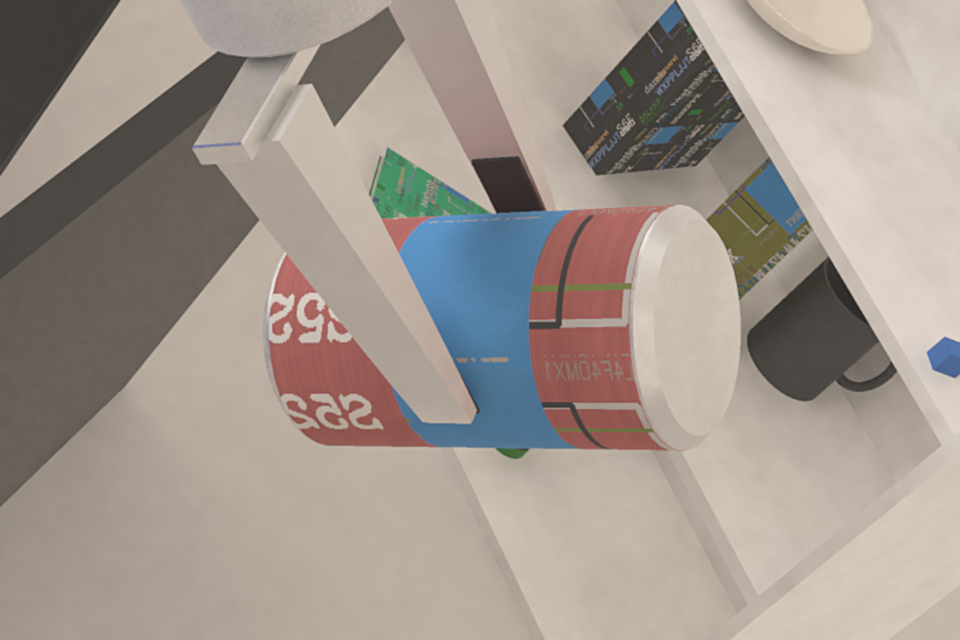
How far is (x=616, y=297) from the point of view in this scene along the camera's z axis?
0.558 metres

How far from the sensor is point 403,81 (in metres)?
2.468

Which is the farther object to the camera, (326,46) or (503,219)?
(326,46)

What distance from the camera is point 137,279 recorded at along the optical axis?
4.336 feet

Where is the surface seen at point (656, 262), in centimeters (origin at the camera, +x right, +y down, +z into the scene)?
(4.6, -1.5, 56.1)

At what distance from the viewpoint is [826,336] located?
201.3 cm

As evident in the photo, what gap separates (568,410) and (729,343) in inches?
2.20

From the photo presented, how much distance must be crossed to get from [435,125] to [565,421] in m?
1.891

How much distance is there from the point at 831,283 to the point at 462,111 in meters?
1.517

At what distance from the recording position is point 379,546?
1.992 m

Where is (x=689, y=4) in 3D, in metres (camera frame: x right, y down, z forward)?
(0.184, -0.277, 1.907)

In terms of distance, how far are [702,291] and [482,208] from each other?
1.794 metres

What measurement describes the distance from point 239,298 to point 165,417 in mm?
198

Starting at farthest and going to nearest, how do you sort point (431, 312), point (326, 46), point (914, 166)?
point (914, 166)
point (326, 46)
point (431, 312)

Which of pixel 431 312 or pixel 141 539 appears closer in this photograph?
pixel 431 312

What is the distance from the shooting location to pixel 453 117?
1.985ft

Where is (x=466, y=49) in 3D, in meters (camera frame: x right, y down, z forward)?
(-0.004, -0.073, 0.584)

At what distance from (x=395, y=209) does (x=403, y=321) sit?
1735 mm

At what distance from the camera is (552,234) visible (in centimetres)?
58.0

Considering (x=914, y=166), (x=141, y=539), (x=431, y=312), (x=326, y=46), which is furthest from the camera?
(x=914, y=166)

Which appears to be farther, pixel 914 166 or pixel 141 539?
pixel 914 166

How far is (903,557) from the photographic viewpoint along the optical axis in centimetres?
187.3

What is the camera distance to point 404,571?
199.1 centimetres
